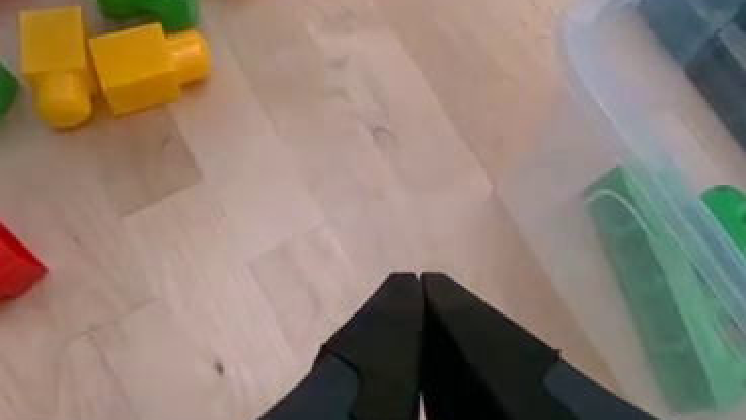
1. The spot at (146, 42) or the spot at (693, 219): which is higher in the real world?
spot at (693, 219)
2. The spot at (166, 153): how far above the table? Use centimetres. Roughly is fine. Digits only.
0
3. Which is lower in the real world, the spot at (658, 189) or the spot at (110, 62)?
spot at (110, 62)
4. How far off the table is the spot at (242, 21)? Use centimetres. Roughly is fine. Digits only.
0
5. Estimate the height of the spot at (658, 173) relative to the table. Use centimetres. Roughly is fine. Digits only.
15
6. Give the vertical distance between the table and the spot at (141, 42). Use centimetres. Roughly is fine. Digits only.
3
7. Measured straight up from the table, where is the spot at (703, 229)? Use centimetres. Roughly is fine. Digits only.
15
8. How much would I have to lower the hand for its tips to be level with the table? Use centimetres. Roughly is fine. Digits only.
23
